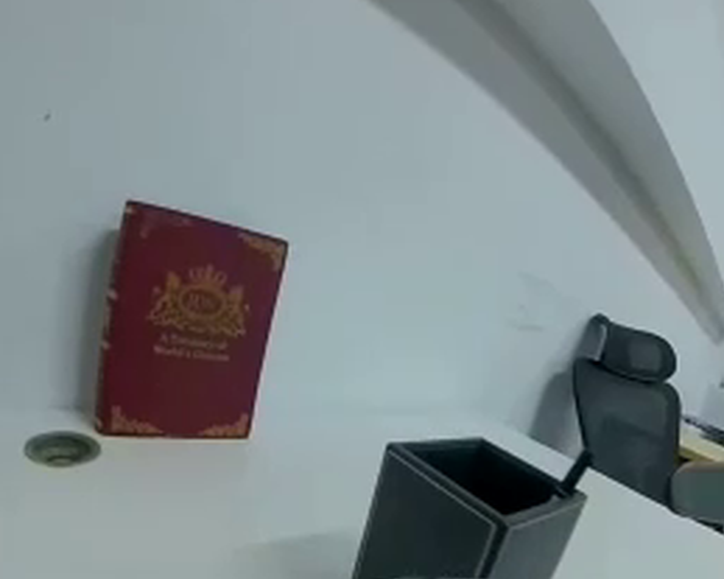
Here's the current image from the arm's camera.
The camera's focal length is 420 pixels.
Point to a thin dark pen. x=571, y=476
Hey, which is nearer the camera, point x=389, y=406 or point x=275, y=521? point x=275, y=521
From where this photo was taken, how far away is the pen holder (millimetres)? Digits only. 165
depth of point x=521, y=65
(in millimetres) Digits only. 713
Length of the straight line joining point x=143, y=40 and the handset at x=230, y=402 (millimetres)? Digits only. no handset in this image
